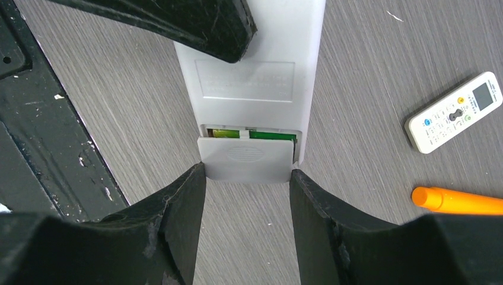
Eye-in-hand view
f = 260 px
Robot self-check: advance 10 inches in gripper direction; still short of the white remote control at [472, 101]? no
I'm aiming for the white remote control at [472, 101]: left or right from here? That's right.
